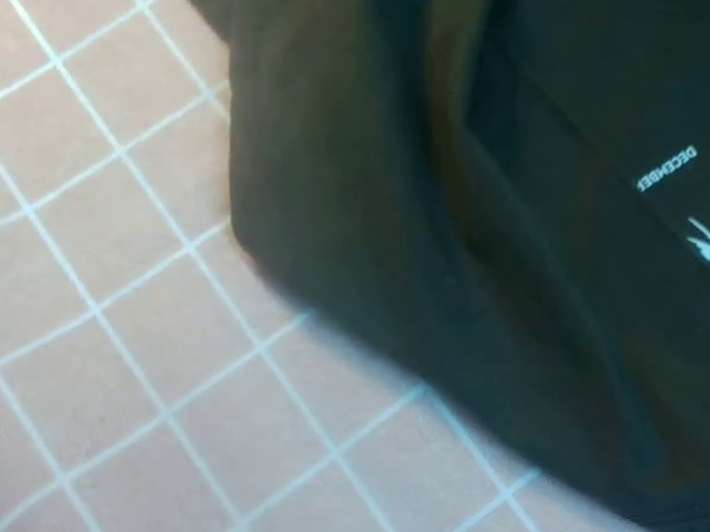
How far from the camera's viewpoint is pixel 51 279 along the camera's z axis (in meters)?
0.433

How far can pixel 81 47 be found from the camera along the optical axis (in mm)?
459

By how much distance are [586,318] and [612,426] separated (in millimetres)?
39

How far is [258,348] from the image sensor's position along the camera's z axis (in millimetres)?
412

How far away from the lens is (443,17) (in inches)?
16.99

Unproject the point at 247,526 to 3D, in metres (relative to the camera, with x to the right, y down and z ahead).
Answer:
(-0.037, 0.092, 0.395)

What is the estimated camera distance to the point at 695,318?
0.382 meters

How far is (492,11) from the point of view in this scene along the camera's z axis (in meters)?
0.430

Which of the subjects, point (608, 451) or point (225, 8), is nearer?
point (608, 451)

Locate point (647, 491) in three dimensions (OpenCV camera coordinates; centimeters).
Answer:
(10.1, 7.9, 36.6)

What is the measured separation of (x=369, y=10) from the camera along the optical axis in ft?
1.417

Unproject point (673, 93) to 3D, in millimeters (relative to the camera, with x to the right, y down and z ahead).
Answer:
(125, -68, 409)

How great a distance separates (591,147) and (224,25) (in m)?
0.159

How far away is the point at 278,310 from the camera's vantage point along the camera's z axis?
16.34 inches

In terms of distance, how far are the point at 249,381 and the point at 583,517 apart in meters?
0.132

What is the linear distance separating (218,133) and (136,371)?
9.8 centimetres

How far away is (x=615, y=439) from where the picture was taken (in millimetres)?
371

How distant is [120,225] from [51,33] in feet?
0.296

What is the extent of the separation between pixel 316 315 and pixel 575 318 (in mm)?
98
